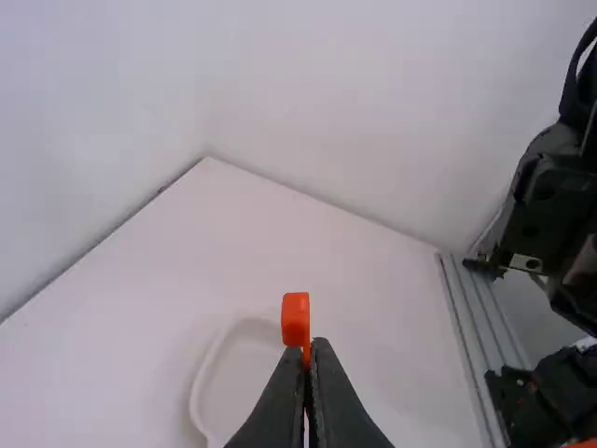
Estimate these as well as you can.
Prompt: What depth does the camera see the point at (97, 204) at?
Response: About 58.4 cm.

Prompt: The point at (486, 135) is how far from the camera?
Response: Approximately 86.2 cm.

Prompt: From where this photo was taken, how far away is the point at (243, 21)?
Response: The depth is 83.4 cm.

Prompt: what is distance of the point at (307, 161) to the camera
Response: Close to 98.1 cm.

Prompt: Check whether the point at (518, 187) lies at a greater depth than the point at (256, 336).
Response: no

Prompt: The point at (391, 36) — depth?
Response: Depth: 79.9 cm.

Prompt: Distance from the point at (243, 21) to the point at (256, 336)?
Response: Around 70.4 cm.

